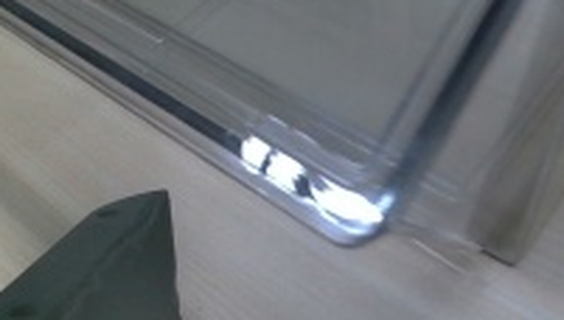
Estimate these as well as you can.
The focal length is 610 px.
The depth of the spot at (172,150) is 7.7 in.
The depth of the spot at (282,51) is 8.3 in.
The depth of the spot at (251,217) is 6.9 in.
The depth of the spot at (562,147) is 5.9 in.
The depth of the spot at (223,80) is 8.2 in.
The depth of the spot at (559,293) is 5.7 in.
